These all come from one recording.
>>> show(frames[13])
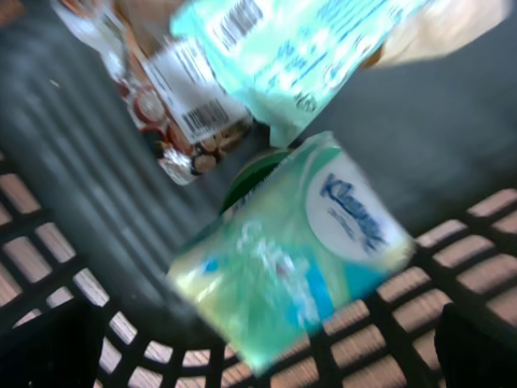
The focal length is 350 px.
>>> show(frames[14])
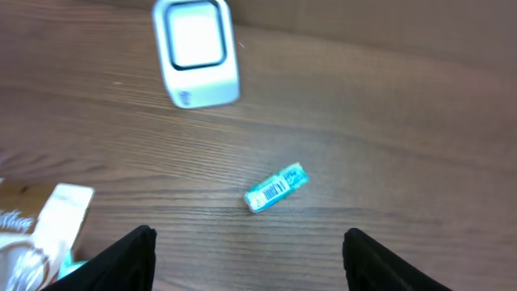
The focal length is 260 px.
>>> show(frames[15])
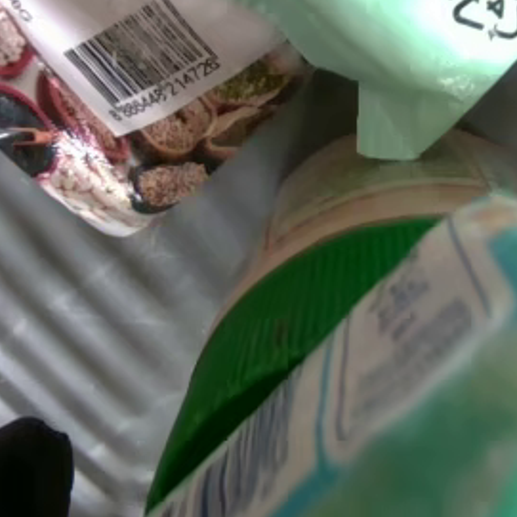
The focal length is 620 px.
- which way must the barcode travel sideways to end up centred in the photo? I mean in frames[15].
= right
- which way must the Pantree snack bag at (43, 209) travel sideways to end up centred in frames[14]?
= right
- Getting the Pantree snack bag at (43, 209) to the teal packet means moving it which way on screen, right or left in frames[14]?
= right
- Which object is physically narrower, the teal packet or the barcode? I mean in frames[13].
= barcode
